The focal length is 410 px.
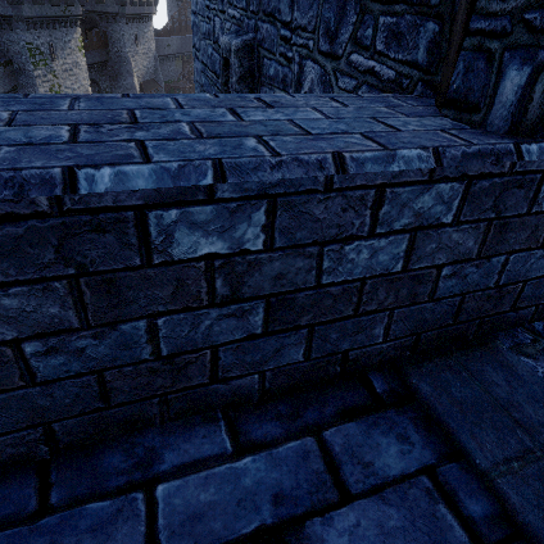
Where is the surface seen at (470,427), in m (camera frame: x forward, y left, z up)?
(1.61, -0.79, -0.62)

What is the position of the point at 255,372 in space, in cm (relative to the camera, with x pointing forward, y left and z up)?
(163, 6, -40)

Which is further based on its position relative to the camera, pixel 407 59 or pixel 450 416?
pixel 407 59

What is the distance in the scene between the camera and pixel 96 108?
156cm

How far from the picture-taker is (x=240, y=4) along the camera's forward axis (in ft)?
16.4

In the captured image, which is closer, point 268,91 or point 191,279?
point 191,279

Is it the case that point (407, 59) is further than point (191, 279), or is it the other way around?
point (407, 59)

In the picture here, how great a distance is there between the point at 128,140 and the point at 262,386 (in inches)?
41.3

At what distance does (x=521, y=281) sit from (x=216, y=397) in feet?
4.97

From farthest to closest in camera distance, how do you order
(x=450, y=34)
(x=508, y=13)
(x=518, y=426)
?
1. (x=450, y=34)
2. (x=518, y=426)
3. (x=508, y=13)

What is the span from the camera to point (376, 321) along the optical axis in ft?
5.63

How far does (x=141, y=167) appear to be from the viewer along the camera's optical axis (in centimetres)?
110

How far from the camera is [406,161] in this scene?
4.40ft

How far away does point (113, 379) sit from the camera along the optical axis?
1406mm

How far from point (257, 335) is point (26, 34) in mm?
51409

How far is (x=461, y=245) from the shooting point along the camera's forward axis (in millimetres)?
1636

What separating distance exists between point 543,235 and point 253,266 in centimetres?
136

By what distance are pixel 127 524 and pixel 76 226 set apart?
3.09 ft

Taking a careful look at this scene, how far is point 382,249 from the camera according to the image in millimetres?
1500

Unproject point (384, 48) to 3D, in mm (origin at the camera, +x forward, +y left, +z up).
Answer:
(2519, -710, 1407)

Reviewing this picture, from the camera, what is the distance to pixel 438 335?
1931 mm

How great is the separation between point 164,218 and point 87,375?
603 millimetres

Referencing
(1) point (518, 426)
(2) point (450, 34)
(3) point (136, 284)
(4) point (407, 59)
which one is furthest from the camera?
(4) point (407, 59)
